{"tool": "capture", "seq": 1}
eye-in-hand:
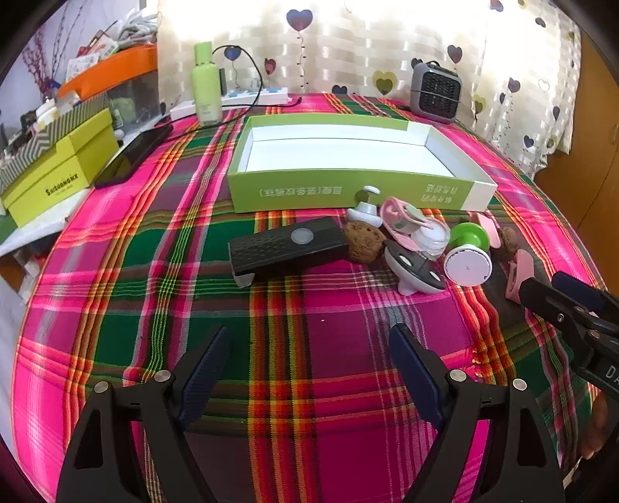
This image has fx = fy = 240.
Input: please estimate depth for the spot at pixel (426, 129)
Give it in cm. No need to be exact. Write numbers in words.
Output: twenty-six centimetres
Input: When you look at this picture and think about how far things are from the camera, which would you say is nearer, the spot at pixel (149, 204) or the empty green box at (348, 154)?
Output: the spot at pixel (149, 204)
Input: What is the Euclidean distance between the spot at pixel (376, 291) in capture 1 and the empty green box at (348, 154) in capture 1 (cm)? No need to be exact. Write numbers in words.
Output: seventeen centimetres
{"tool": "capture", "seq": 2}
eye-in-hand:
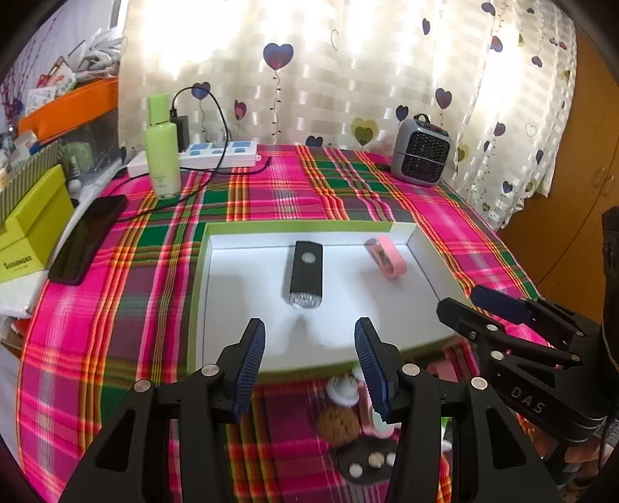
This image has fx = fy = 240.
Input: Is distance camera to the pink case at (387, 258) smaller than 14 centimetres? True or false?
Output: false
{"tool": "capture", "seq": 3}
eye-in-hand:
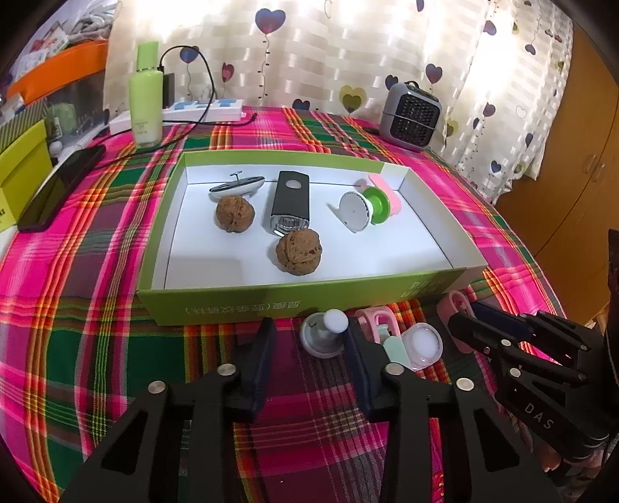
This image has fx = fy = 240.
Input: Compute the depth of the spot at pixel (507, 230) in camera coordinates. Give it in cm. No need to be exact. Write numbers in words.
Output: thirty-one centimetres
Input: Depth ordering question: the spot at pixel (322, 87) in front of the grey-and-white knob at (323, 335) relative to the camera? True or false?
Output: false
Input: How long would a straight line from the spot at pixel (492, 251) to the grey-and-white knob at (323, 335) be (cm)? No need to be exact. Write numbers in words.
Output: twenty-seven centimetres
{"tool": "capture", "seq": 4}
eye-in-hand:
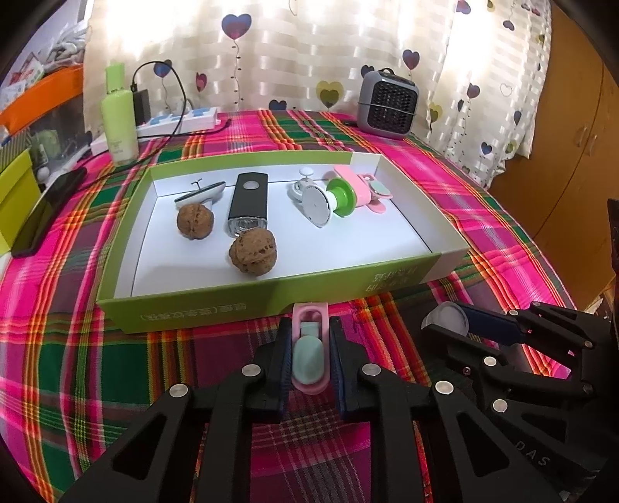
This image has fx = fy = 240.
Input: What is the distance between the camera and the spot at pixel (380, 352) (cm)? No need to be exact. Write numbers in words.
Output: thirteen centimetres
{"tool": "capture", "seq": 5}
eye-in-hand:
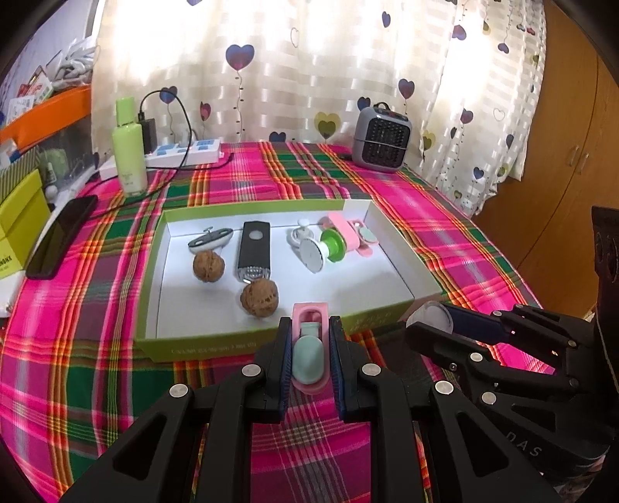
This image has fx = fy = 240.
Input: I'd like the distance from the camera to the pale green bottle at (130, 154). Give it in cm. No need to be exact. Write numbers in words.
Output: twenty-four centimetres
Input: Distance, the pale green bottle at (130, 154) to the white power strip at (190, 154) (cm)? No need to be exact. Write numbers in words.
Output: thirteen centimetres
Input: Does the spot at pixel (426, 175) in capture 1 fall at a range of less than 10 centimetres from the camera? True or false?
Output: false
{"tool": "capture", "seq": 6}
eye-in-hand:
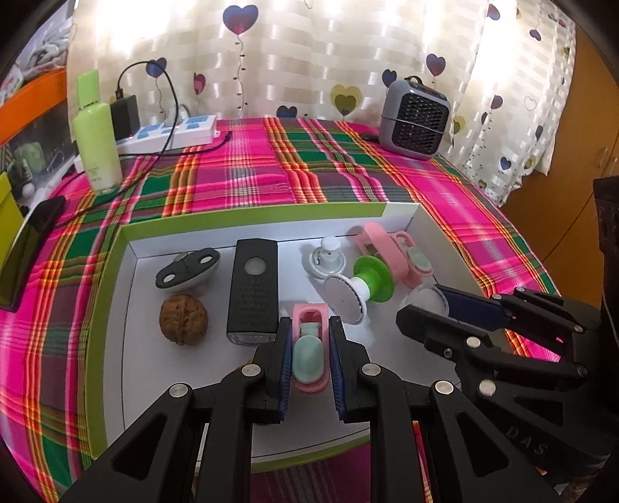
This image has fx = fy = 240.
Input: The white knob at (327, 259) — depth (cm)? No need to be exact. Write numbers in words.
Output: fifteen centimetres
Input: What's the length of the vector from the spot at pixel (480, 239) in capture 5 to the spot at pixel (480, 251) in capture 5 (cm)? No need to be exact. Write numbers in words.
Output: five centimetres
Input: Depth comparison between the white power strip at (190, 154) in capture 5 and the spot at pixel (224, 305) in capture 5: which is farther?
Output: the white power strip at (190, 154) in capture 5
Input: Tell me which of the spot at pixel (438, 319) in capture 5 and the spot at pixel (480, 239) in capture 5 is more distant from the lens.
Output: the spot at pixel (480, 239) in capture 5
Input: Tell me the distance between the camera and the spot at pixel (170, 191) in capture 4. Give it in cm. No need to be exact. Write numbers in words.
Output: nineteen centimetres
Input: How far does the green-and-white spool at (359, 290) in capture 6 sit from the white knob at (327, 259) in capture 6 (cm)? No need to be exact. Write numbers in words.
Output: three centimetres
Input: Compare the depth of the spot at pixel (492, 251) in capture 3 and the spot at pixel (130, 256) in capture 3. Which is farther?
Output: the spot at pixel (492, 251) in capture 3
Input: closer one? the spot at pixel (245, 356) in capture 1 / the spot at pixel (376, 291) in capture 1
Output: the spot at pixel (245, 356) in capture 1
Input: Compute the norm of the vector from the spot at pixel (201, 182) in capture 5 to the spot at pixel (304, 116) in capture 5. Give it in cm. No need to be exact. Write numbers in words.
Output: thirty-five centimetres
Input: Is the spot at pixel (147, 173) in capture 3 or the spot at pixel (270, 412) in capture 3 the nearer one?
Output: the spot at pixel (270, 412) in capture 3
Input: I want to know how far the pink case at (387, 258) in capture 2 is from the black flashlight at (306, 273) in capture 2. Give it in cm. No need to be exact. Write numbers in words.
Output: ten centimetres
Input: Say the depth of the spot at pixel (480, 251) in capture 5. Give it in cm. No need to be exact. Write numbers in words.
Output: thirty-two centimetres
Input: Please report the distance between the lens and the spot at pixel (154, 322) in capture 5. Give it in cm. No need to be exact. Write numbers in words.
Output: fifteen centimetres
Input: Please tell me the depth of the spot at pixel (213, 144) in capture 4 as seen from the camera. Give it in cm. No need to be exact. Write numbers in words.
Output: twenty-eight centimetres
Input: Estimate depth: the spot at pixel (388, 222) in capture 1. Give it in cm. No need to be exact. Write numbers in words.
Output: fifteen centimetres
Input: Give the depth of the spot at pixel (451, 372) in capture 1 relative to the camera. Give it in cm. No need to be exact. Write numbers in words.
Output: seven centimetres
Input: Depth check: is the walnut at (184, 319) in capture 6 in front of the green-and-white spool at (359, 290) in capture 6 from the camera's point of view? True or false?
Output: true
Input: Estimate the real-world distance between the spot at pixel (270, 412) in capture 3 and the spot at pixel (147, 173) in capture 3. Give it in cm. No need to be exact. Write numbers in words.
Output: twenty-five centimetres
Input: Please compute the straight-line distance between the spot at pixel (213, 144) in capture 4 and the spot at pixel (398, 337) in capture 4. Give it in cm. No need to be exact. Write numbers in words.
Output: thirty-two centimetres
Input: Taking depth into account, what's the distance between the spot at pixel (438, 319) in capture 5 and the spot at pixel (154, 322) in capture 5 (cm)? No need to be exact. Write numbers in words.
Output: twenty centimetres
